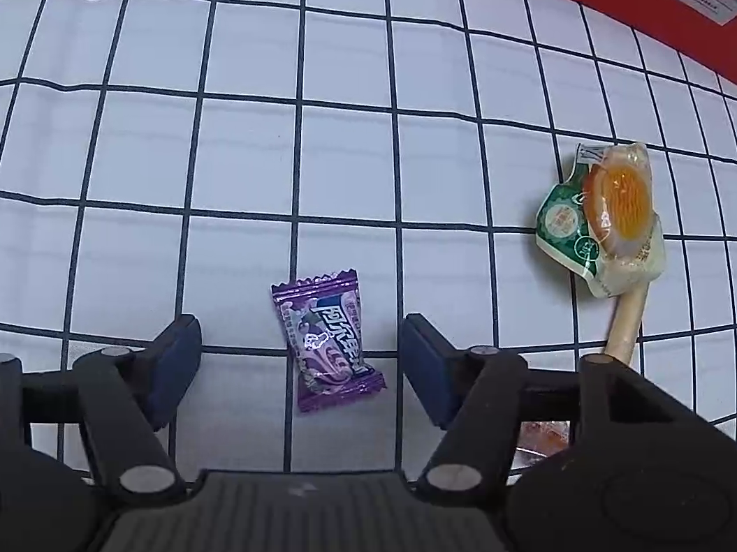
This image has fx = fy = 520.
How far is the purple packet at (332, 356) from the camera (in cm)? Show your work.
Physical size ≈ 4.2 cm
Endpoints: (313, 277), (343, 402)
Apparent size = √((343 - 313)² + (402 - 277)²) = 129 px
Distance = focal length · physical size / apparent size = 520 · 4.2 / 129 = 16.9 cm
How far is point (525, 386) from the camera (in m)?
0.087
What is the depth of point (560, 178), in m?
0.204
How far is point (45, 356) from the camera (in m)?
0.156
